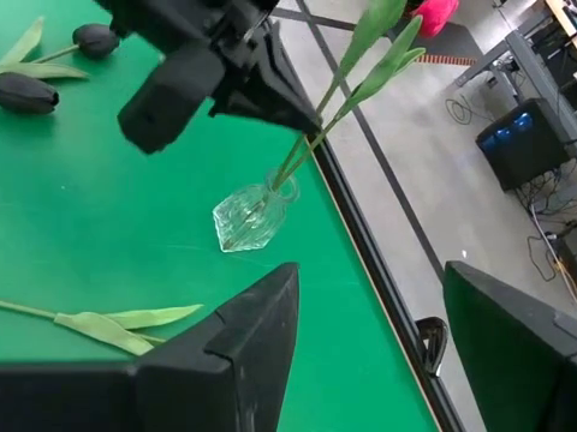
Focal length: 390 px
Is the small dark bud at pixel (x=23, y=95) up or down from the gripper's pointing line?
up
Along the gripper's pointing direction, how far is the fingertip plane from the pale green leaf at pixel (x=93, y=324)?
18.1 cm
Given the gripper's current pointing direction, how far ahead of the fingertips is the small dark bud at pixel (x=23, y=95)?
26.8 cm
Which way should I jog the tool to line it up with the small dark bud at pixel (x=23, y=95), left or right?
left
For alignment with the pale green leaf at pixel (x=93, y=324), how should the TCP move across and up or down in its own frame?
left 22.2 cm; down 15.0 cm
